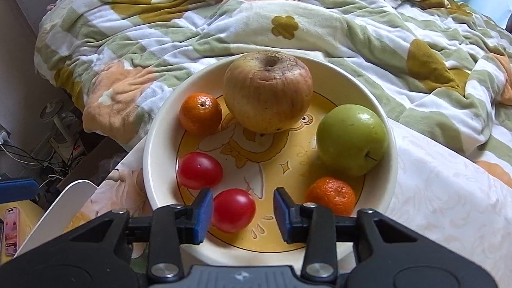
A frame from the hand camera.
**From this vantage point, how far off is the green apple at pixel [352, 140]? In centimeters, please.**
16.8 cm

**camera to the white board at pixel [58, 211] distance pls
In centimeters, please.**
17.7 cm

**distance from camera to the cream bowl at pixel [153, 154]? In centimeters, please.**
19.8 cm

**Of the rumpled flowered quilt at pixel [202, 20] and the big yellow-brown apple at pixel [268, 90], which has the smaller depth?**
the big yellow-brown apple

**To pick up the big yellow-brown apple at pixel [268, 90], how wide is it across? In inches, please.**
2.7 in

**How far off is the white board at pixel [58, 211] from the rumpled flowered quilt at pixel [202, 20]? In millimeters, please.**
635 mm

